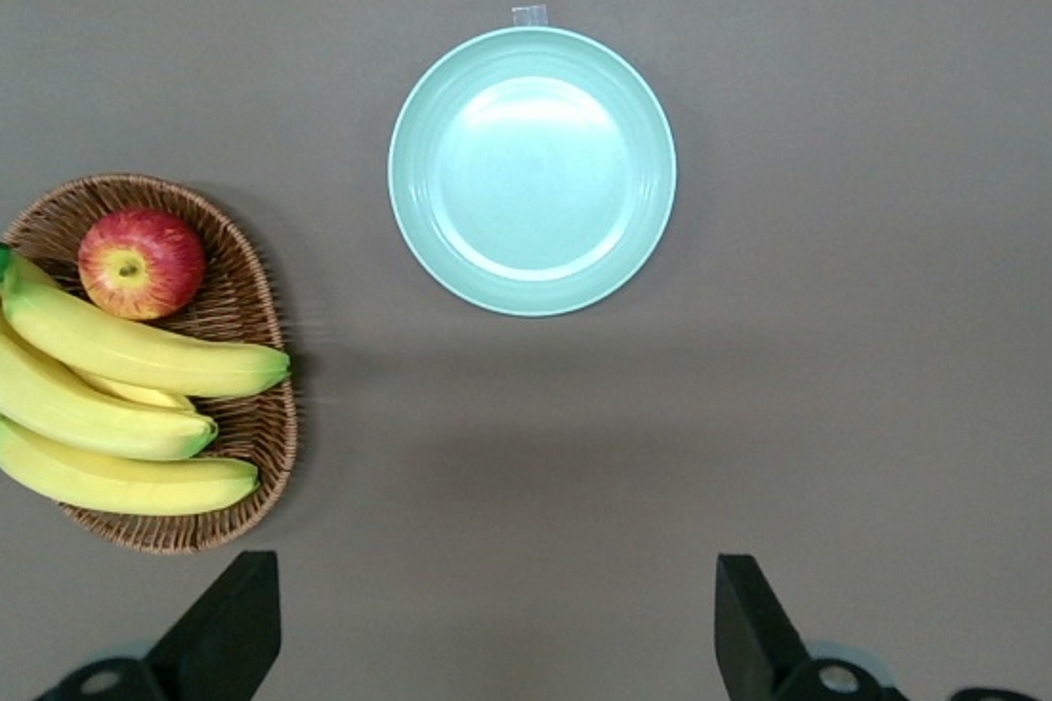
the pale mint-green plate at [533, 155] - width = 0.20m
